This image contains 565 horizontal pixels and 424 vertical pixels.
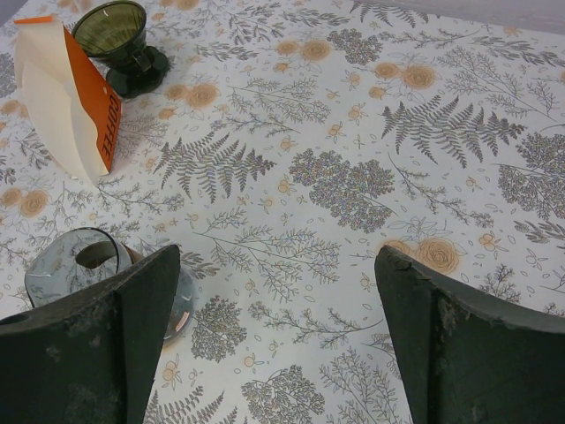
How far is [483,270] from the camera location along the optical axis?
0.330 metres

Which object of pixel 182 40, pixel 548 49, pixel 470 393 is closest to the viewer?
pixel 470 393

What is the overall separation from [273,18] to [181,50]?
15.0cm

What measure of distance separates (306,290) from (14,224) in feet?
1.266

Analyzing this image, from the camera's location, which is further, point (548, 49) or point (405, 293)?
point (548, 49)

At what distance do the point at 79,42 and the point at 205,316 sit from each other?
15.64 inches

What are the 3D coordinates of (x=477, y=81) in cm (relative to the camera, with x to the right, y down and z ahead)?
(24.2, -16.2, 42.2)

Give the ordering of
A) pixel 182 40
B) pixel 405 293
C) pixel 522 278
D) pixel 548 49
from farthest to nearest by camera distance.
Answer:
pixel 182 40 > pixel 548 49 > pixel 522 278 > pixel 405 293

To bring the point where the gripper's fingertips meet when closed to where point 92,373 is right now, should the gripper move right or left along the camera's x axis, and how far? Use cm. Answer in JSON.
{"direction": "left", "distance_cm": 4.3}

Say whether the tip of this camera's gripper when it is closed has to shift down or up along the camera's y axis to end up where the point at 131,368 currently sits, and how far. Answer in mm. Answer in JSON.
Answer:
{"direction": "down", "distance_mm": 29}

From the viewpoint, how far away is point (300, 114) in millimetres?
443

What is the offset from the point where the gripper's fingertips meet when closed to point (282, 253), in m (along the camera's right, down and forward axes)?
(0.004, 0.026, 0.219)

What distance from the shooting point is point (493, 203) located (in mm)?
355

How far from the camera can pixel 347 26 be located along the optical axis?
0.498 meters

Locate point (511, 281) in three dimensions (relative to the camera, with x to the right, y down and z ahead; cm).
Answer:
(21.7, 6.4, 32.2)

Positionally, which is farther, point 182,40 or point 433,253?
point 182,40

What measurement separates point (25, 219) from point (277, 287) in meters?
0.345

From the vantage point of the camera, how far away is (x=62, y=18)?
2.038ft

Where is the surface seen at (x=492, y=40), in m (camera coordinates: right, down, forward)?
(0.275, -0.225, 0.446)

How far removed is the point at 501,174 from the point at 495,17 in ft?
0.803

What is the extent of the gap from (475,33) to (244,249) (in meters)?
0.415

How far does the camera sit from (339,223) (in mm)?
373

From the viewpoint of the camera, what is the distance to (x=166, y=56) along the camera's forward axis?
53.3 centimetres

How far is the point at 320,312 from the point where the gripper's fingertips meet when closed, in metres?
0.208

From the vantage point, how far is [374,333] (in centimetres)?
32.2

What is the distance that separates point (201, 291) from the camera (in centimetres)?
36.5
